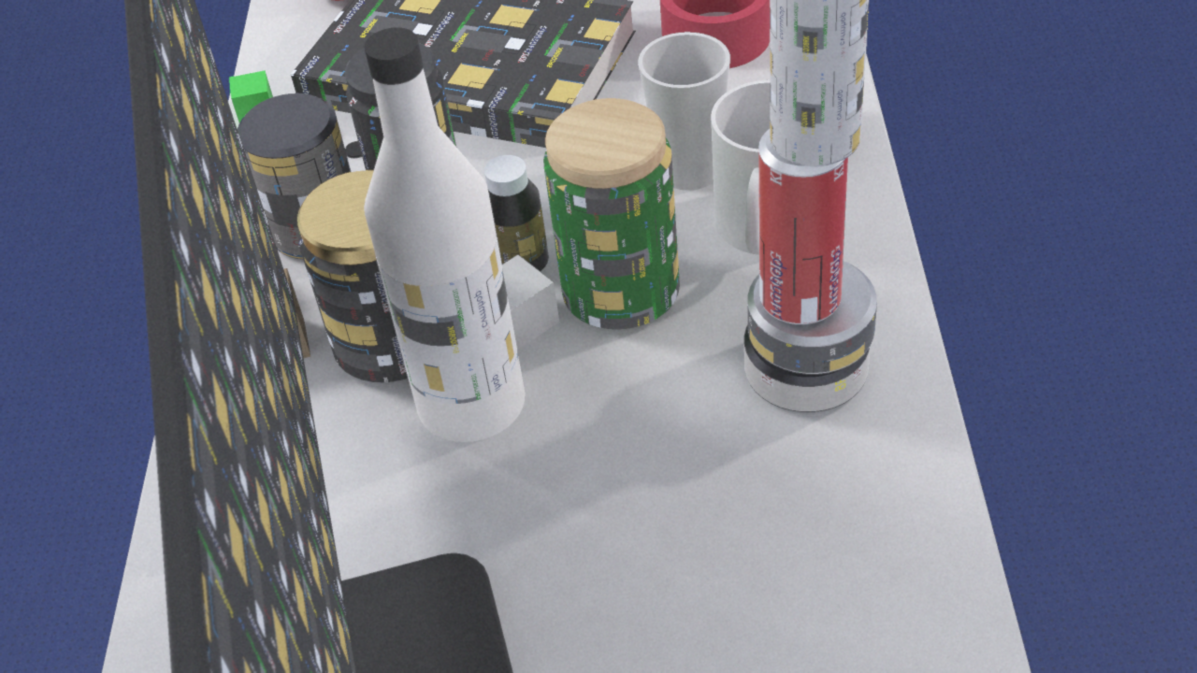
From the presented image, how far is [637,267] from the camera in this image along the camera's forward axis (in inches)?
40.29

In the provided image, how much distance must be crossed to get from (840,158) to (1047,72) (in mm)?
1825

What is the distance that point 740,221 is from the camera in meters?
1.10

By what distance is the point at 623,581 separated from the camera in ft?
3.03

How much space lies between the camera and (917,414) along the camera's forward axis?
0.99m

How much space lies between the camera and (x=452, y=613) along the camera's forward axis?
2.974 feet

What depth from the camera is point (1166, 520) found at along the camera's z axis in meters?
1.90

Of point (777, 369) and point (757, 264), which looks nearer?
point (777, 369)

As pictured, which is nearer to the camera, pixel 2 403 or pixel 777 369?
pixel 777 369

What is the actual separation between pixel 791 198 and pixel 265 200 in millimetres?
430

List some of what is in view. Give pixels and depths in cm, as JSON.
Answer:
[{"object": "cube", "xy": [249, 92], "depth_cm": 125.5}, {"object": "cup", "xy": [685, 101], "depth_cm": 109.5}]

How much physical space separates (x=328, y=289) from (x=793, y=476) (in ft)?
1.08

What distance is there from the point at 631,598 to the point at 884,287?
1.041 ft

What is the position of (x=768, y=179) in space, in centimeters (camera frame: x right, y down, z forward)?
(10.1, -9.3, 88.6)

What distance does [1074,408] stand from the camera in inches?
80.04

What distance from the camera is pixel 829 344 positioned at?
95.6cm

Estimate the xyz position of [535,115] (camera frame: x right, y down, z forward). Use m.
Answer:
(-0.051, -0.178, 1.199)

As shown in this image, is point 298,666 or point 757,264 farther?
point 757,264
